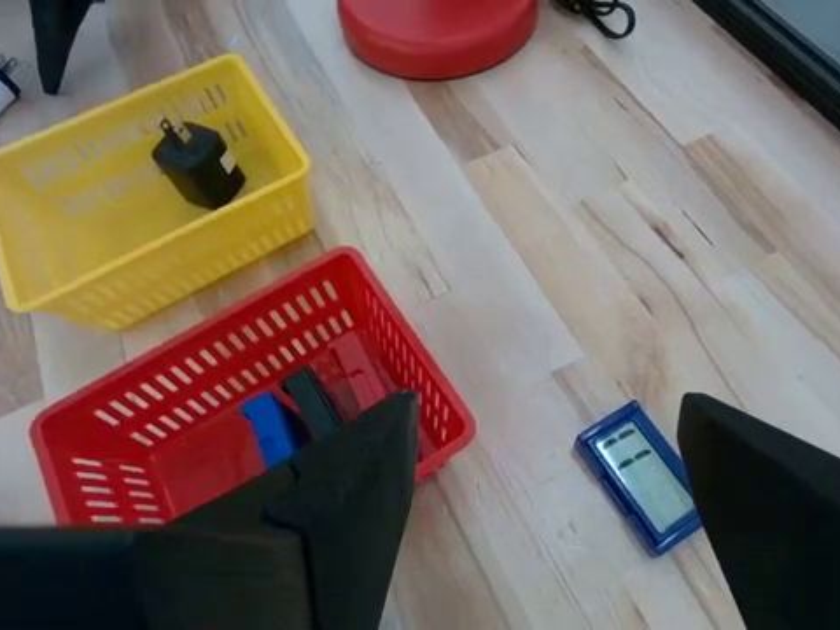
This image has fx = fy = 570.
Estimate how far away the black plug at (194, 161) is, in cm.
33.2
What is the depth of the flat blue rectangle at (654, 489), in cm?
24.4
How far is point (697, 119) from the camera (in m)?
0.376
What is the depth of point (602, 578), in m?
0.251
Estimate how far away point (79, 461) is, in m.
0.239
